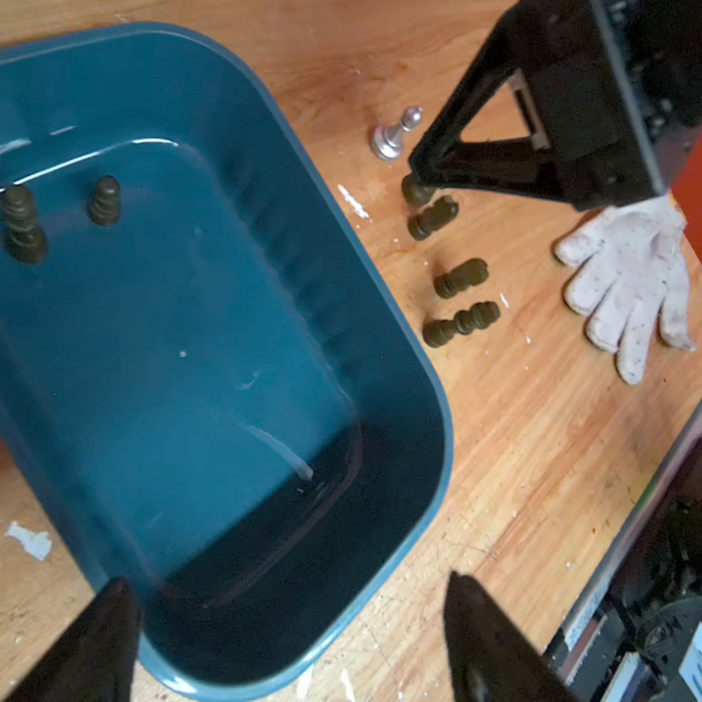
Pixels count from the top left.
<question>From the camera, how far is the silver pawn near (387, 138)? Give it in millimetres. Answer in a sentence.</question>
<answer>The silver pawn near (387, 138) appears at a camera distance of 333 mm.</answer>
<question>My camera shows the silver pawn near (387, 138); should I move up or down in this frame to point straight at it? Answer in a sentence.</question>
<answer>In this camera frame, the fingers aim at the silver pawn near (387, 138) once they move up.</answer>
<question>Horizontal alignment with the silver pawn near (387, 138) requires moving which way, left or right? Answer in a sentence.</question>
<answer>To grasp the silver pawn near (387, 138), the jaws have to slide right.</answer>
